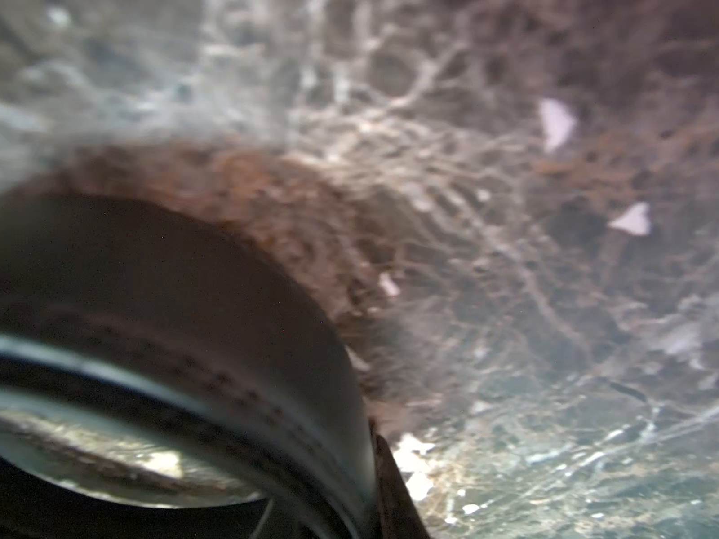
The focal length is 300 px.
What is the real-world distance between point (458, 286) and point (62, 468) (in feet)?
0.431

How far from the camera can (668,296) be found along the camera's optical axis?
3.05 inches

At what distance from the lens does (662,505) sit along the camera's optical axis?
0.132m

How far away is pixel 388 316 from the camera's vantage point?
7.3 centimetres

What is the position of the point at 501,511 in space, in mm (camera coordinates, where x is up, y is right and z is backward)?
(-92, 57, -125)

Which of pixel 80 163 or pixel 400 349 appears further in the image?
pixel 400 349

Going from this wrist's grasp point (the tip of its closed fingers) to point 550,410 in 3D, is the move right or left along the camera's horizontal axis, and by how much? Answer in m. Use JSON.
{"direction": "right", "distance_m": 0.064}

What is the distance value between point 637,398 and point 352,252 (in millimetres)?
98

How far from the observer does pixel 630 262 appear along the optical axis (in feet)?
0.236

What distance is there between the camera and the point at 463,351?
0.081 metres

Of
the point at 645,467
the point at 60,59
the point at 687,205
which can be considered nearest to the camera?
the point at 60,59

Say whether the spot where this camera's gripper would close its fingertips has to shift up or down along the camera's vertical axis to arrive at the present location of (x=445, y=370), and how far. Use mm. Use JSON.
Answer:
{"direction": "up", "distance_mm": 27}

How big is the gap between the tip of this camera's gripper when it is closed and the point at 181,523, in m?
0.066

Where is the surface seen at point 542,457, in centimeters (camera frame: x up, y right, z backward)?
(-6.1, 6.2, -10.8)

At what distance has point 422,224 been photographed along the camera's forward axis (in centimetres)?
6.3

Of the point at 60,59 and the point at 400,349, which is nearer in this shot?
the point at 60,59

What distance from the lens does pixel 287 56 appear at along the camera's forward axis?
47 millimetres

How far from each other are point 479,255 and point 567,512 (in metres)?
0.129

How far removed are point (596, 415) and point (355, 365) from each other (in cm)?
7.8

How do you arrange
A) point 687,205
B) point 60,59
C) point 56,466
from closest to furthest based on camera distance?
point 60,59
point 687,205
point 56,466

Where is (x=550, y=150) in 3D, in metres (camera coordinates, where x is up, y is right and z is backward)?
(0.020, 0.034, -0.058)

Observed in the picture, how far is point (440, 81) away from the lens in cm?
5.1

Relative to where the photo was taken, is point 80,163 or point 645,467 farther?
point 645,467

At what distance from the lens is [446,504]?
119 millimetres

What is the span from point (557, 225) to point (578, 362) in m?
0.042

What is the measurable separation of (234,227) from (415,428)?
0.253ft

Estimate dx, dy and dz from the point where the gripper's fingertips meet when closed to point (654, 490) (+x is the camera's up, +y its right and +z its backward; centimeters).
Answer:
(-2.7, 12.1, -3.1)
